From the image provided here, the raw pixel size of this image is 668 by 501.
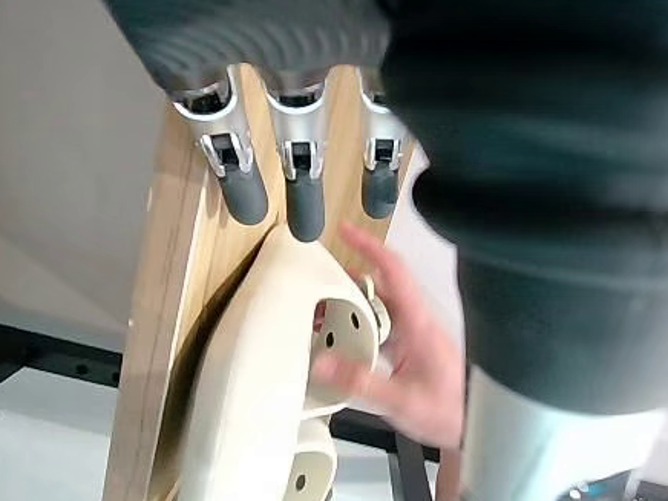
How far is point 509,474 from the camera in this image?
0.061 meters

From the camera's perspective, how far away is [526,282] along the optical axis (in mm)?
53

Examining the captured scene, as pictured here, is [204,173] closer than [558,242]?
No

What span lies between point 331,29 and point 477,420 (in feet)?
0.187

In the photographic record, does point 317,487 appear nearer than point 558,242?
No

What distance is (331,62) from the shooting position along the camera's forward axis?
73mm

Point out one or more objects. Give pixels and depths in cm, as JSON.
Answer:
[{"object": "cream slipper", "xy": [250, 408], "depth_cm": 12.2}]

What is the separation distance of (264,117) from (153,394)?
0.307ft

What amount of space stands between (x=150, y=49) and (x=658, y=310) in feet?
0.246

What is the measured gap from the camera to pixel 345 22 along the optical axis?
61 millimetres

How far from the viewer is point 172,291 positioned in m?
0.110

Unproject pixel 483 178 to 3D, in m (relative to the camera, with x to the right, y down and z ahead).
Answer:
(0.017, -0.008, 0.053)

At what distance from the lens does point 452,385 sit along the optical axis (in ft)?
0.764

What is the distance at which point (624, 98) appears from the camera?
4.3 centimetres

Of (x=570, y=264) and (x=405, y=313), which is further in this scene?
(x=405, y=313)

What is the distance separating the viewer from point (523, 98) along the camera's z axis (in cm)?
4.6

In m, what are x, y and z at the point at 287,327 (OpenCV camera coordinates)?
(-0.014, 0.023, 0.138)

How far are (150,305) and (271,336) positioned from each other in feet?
0.117
